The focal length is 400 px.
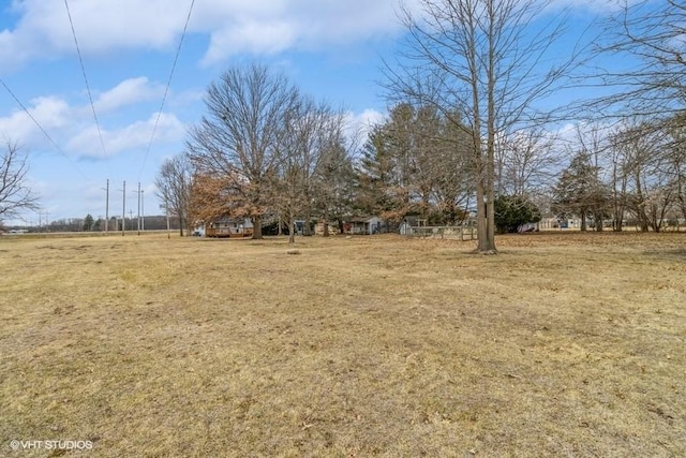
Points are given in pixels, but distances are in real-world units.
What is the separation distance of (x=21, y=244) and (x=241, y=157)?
676 inches

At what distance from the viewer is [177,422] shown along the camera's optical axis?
8.45 feet

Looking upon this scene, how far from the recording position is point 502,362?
3500 millimetres

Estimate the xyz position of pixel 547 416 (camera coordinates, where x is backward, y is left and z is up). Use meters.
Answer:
(-2.55, -1.31, -1.21)

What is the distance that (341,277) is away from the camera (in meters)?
8.56

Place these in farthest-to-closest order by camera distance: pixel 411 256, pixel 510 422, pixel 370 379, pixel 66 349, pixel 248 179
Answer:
pixel 248 179, pixel 411 256, pixel 66 349, pixel 370 379, pixel 510 422

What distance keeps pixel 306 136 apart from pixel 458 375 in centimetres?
2492

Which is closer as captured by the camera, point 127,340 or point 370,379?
point 370,379

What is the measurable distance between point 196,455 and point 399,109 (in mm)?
14315

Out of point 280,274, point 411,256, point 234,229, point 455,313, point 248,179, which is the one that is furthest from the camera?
point 234,229

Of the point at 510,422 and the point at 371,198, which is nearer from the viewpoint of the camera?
the point at 510,422

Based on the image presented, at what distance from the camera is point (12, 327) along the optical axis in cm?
491

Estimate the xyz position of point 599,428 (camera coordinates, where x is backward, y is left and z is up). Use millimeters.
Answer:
(-2398, -1550, -1204)

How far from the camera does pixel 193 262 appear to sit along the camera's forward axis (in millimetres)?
12719

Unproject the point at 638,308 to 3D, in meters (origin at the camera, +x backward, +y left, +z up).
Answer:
(-5.26, -3.91, -1.05)

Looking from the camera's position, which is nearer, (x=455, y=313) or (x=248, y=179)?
(x=455, y=313)

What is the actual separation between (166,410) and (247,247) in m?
18.6

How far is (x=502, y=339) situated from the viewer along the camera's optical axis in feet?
13.5

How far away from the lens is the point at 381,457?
7.11 feet

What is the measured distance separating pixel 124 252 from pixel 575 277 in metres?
17.7

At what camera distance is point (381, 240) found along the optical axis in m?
24.0

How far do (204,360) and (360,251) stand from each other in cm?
1188

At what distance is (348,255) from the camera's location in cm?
1369
